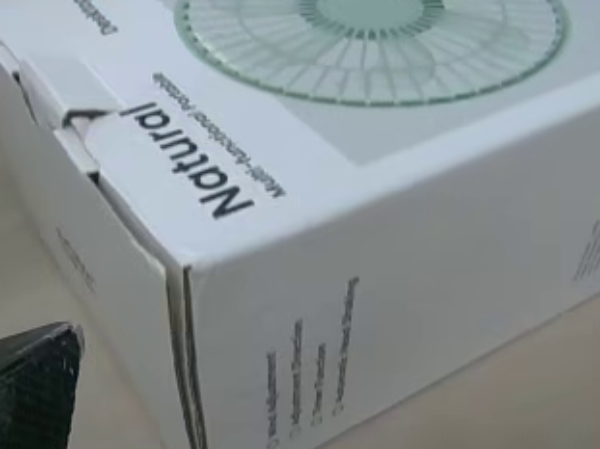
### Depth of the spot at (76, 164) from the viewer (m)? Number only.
0.163

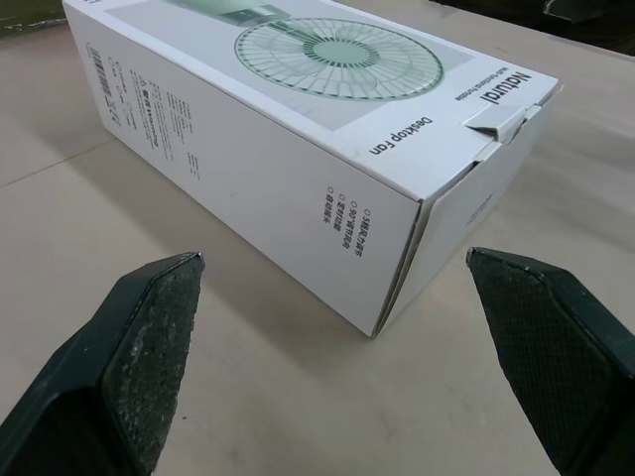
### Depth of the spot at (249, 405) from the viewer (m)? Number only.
0.156

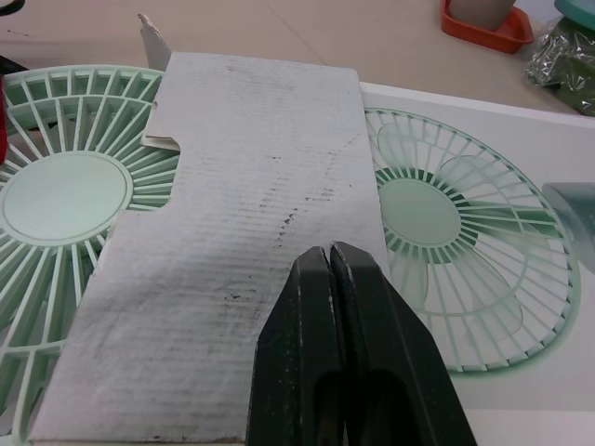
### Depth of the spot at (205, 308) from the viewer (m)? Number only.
0.090

